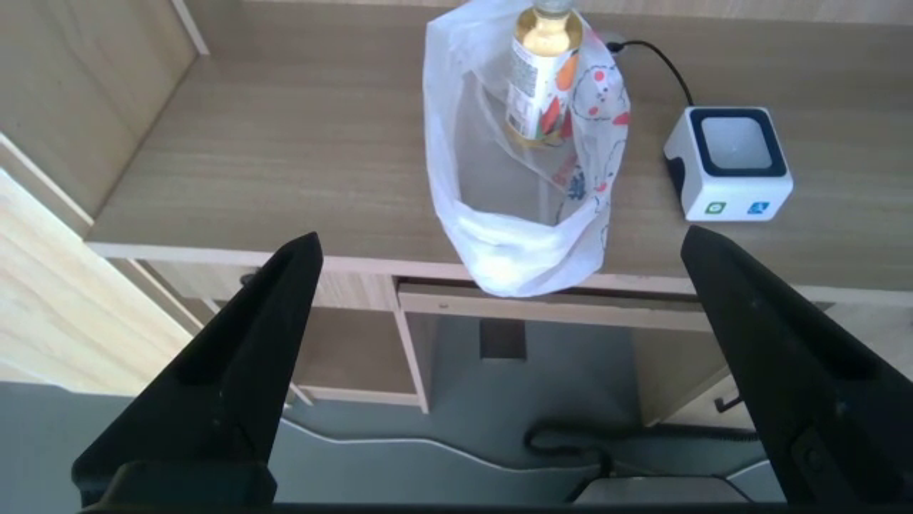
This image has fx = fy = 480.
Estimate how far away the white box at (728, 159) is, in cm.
51.0
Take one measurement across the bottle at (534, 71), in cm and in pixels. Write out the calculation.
Physical span ≈ 6.5 cm
Edges: (511, 69), (574, 75)
Apparent span = √((574 − 511)² + (75 − 69)²) = 63 px
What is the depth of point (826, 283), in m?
0.47
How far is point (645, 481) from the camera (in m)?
1.02
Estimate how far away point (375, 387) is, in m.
1.02
